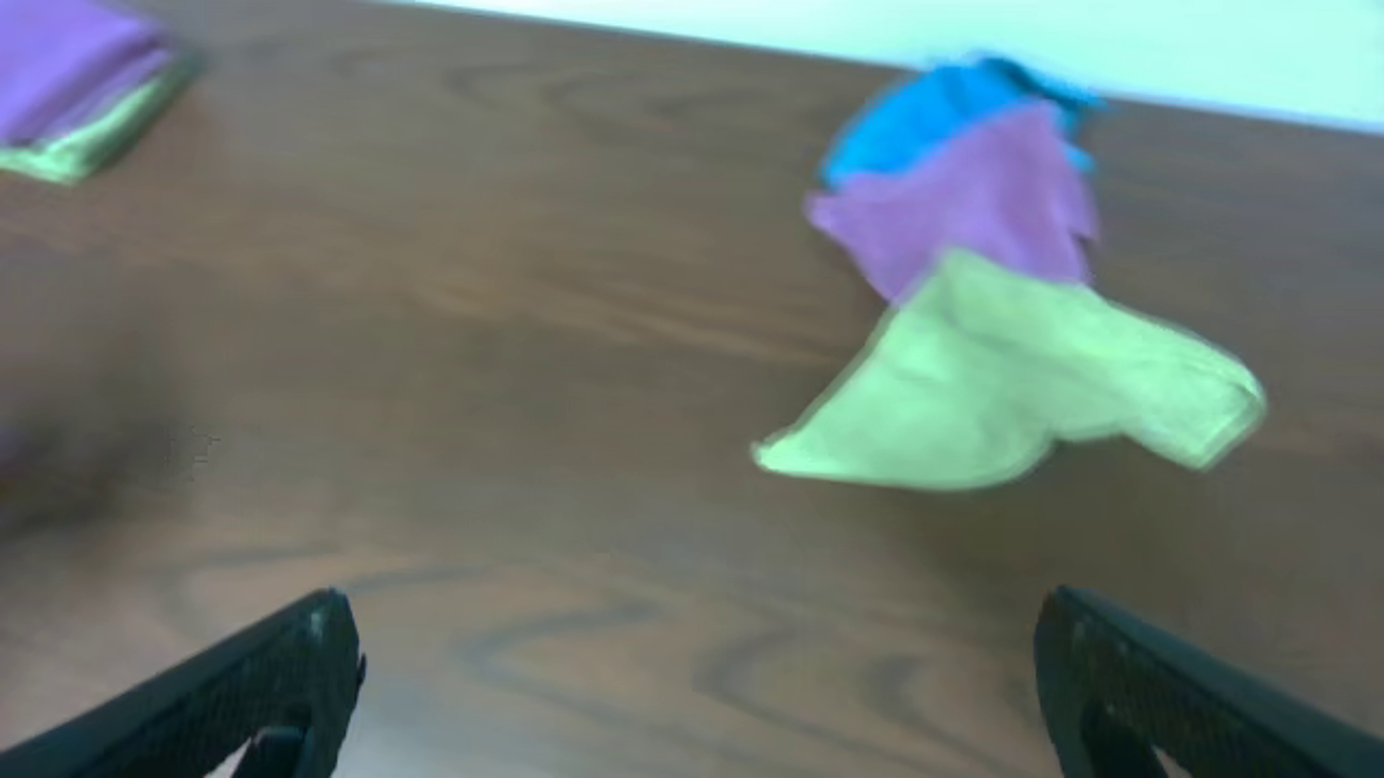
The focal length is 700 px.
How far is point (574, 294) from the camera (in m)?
0.524
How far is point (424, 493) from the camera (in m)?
0.446
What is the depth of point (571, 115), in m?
0.617
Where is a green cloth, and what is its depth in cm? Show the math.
Pixel: (1010, 366)
Edges: (1009, 271), (1009, 478)
Size in pixels = 478 - 271 = 207 px
True size ≈ 14.0 cm
Depth = focal length * true size / size in pixels = 700 * 14.0 / 207 = 47.3 cm
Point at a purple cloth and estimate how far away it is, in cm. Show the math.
Pixel: (991, 197)
Edges: (863, 273), (1082, 180)
Size in pixels = sqrt((1082 - 863)^2 + (273 - 180)^2) = 238 px
True size ≈ 18.1 cm
Depth = focal length * true size / size in pixels = 700 * 18.1 / 238 = 53.2 cm
